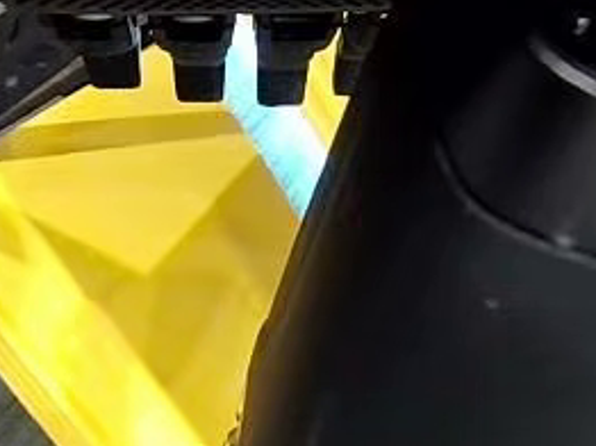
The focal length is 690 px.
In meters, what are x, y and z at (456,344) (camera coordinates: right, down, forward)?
(0.012, 0.010, 0.057)

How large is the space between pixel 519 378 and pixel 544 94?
0.92 inches

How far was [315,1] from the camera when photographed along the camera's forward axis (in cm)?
7.5

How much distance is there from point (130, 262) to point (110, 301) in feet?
0.153

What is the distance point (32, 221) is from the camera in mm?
598

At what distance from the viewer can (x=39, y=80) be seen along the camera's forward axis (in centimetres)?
41.1

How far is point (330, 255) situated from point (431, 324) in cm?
1.1

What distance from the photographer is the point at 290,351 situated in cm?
7.0

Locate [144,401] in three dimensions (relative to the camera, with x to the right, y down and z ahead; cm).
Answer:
(-13.9, 16.0, 63.6)

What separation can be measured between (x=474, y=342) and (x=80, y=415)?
579mm

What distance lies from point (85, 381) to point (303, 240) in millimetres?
567

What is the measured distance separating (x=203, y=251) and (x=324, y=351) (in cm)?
69.7

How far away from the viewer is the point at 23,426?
715mm

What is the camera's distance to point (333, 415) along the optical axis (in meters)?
0.065

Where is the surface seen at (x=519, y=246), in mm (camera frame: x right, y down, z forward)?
(16, 2, 52)

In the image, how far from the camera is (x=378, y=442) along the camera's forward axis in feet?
0.211

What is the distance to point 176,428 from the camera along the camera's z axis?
0.656 meters

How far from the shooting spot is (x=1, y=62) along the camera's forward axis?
0.414 m
